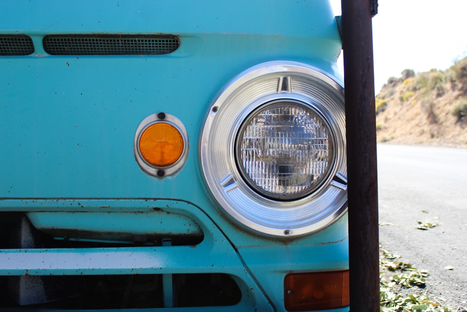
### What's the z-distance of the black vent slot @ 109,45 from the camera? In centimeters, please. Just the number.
115.1

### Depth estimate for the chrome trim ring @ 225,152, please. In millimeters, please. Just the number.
1130

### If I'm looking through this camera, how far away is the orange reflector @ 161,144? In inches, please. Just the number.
44.6

